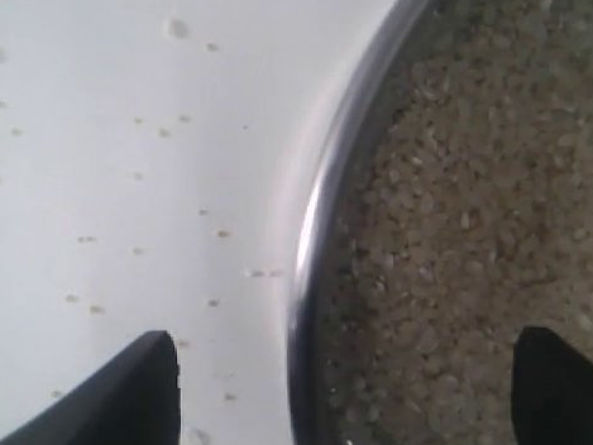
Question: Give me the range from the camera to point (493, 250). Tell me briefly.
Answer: 0.142 metres or so.

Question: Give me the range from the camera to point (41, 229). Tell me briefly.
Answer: 0.147 metres or so.

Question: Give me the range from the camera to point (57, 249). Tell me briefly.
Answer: 0.148 metres or so.

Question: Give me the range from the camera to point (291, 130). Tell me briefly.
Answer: 0.148 metres or so.

